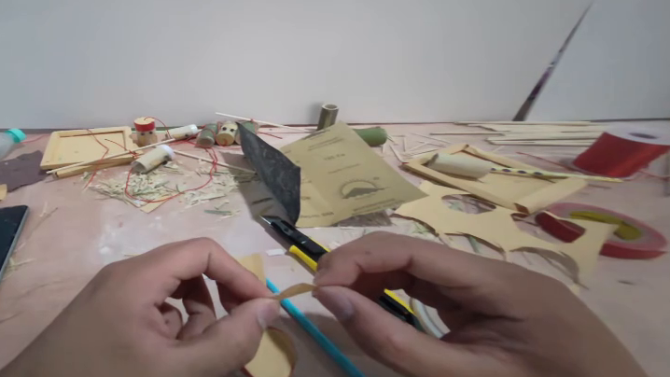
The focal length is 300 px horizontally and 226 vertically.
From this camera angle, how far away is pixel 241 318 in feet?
0.450

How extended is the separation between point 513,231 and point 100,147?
0.514 meters

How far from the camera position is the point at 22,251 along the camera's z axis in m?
0.206

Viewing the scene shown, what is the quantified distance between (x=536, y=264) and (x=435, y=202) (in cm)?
9.8

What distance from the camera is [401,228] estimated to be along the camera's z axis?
0.385 meters

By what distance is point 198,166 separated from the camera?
1.294 feet

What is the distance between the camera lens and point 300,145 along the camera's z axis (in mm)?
462

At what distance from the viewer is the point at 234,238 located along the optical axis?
0.301m

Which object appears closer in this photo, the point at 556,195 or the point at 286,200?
the point at 286,200

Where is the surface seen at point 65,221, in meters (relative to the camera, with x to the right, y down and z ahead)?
(-0.281, 0.057, 0.249)

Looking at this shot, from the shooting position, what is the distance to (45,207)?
25.3 centimetres

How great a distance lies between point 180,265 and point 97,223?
8.74 inches

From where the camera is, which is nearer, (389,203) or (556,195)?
(389,203)

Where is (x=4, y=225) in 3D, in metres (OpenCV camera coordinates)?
(-0.329, 0.062, 0.208)

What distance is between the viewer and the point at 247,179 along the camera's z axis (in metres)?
0.394

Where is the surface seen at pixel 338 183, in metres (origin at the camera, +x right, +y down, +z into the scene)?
(0.003, -0.008, 0.398)

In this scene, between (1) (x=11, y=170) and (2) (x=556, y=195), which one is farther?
(2) (x=556, y=195)

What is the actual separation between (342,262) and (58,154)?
1.415 ft

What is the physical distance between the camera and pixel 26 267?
19.6cm

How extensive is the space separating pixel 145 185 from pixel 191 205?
3.06 inches

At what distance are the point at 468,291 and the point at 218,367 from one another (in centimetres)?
10.7
